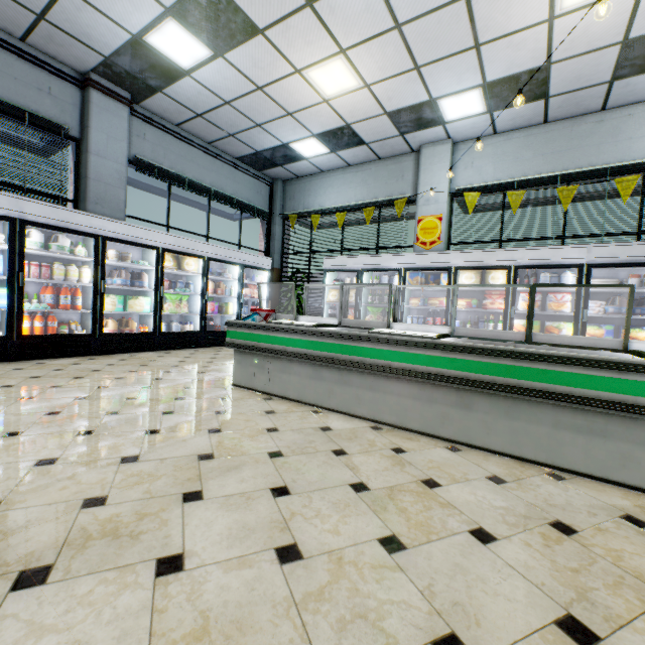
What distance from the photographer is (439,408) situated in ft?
8.53

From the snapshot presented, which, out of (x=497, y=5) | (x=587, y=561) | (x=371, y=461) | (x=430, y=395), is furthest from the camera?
(x=497, y=5)

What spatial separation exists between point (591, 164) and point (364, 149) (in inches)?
183

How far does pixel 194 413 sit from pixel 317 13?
17.6ft

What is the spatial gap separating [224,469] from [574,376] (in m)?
2.28

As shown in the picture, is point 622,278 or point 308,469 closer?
point 308,469

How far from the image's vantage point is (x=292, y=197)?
10039 millimetres

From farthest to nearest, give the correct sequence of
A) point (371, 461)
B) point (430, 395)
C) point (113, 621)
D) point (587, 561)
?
point (430, 395) → point (371, 461) → point (587, 561) → point (113, 621)

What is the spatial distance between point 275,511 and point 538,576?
111 cm

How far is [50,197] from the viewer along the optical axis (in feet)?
18.1

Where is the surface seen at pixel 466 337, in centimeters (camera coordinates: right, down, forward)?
(130, 13, 292)

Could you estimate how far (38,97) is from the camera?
5410 millimetres

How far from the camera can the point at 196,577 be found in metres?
1.15

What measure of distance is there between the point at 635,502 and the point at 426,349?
4.76ft

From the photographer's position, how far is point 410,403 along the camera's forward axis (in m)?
2.73

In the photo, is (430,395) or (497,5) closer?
(430,395)

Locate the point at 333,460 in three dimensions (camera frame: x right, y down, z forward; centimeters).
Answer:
(7, 91, 213)

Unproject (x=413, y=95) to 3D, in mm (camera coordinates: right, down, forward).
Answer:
(1668, -4157, 5898)

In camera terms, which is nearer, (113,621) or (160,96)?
(113,621)

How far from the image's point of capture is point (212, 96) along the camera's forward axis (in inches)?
247

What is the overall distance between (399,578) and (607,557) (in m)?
0.95

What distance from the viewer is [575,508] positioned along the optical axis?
173 cm

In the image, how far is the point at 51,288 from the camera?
5023 millimetres
